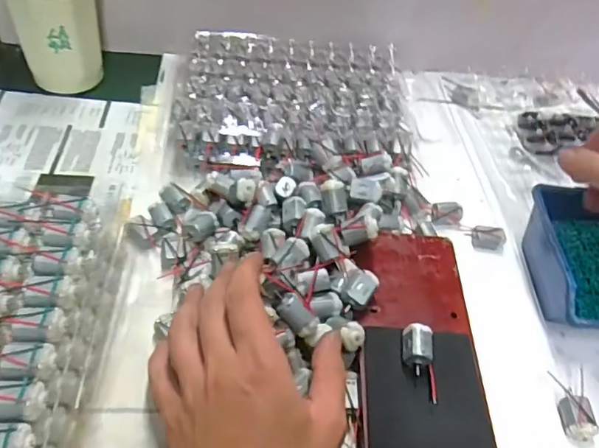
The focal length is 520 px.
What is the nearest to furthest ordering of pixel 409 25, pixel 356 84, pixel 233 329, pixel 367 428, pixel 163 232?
pixel 233 329 < pixel 367 428 < pixel 163 232 < pixel 356 84 < pixel 409 25

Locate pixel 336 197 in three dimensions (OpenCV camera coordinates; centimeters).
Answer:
(2.9, -2.1, 41.0)

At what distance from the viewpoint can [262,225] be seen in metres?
0.407

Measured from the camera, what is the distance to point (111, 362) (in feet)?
1.176

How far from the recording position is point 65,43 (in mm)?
500

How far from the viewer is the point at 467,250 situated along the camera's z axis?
0.463 m

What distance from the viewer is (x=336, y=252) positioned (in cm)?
37.8

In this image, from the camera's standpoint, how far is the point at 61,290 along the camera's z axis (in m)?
0.311

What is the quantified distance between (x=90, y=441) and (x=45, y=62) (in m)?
0.369

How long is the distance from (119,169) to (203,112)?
9.4 centimetres

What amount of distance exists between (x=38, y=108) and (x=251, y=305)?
365 millimetres

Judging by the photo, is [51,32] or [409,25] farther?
[409,25]

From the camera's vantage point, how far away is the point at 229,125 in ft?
1.583

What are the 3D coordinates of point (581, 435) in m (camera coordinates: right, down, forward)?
(0.190, 0.142, 0.349)

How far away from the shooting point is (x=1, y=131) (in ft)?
1.620

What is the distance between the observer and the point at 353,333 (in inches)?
13.58

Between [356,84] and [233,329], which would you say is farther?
[356,84]

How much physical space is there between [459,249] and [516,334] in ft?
0.280

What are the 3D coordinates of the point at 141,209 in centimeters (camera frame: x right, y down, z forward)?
(-13.9, -1.3, 45.5)

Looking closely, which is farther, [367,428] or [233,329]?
[367,428]

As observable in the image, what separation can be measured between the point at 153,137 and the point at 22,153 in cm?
11.8

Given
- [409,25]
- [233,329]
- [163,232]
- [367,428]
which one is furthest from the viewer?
[409,25]
